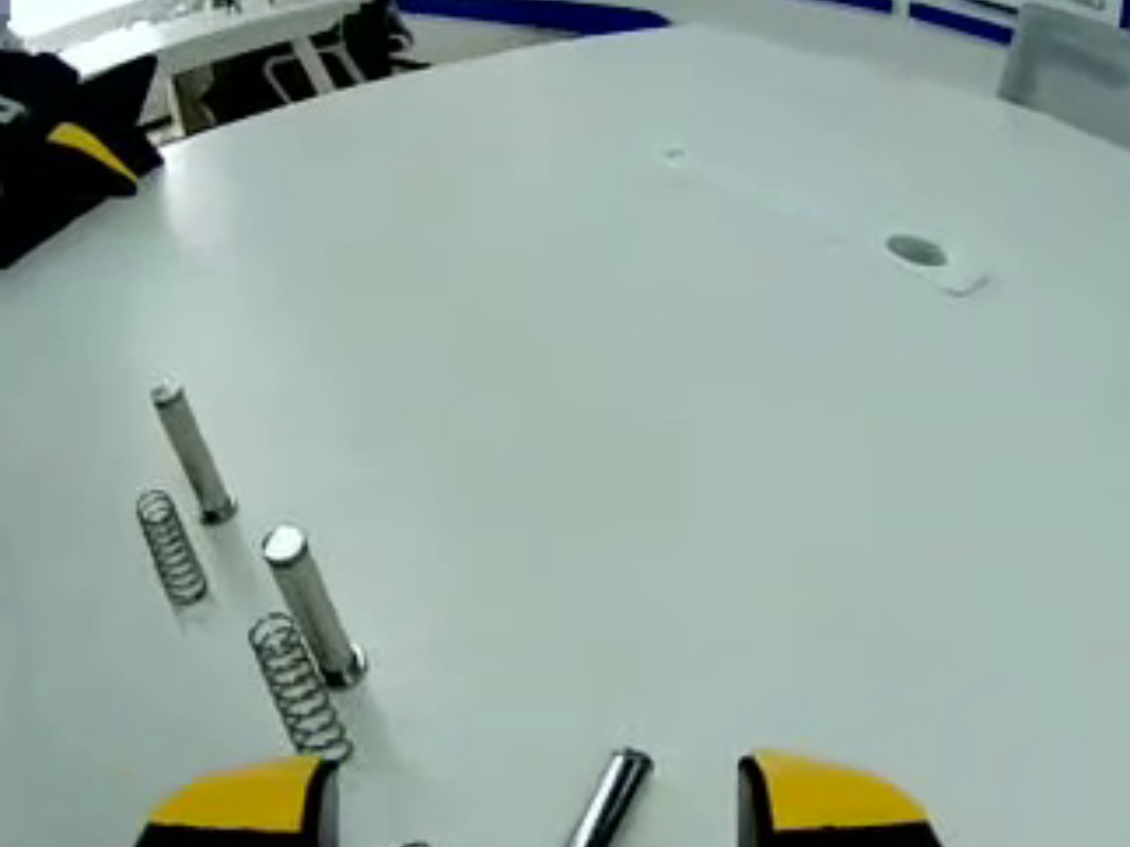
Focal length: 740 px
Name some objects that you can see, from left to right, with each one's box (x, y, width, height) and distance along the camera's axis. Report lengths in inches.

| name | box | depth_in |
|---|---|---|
| metal spring | [136, 490, 74, 116] | 9.3 |
| silver metal pin | [150, 382, 88, 143] | 8.9 |
| metal spring | [248, 612, 105, 151] | 7.8 |
| silver metal pin | [262, 525, 105, 165] | 6.9 |

